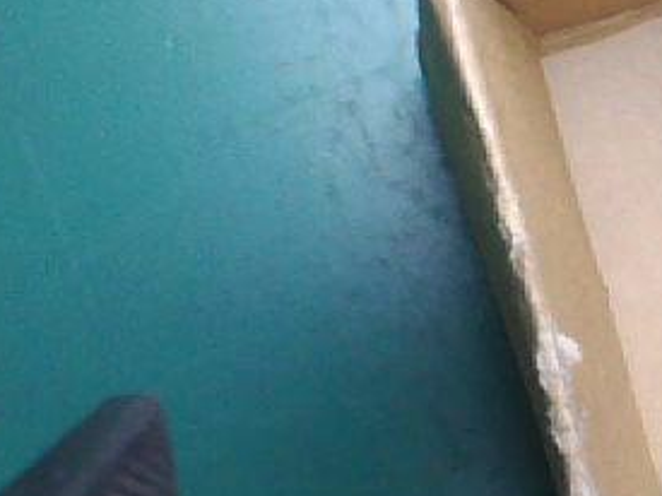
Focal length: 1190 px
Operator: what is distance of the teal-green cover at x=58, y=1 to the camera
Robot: about 286 mm
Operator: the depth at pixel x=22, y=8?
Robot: about 287 mm
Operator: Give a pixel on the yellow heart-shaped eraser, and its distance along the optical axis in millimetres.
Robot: I don't see the yellow heart-shaped eraser anywhere in the frame.
